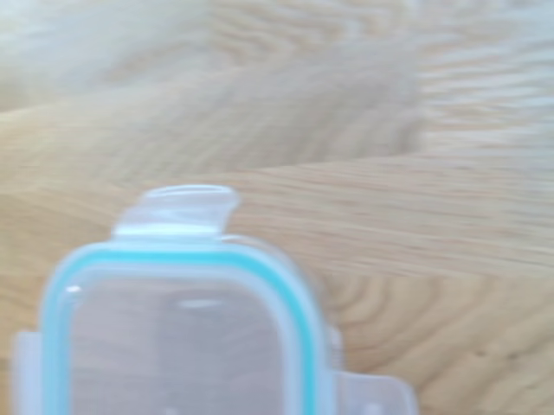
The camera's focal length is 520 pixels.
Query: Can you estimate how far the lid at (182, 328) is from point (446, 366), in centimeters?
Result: My estimate is 12.7cm.
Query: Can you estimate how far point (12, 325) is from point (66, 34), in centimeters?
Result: My estimate is 17.7cm.
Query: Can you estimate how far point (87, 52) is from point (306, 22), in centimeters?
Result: My estimate is 13.4cm.
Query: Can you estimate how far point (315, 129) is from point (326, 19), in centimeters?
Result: My estimate is 4.9cm.
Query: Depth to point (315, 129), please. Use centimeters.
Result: Approximately 23.5cm.
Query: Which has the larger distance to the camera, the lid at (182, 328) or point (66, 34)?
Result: I'd go with point (66, 34).
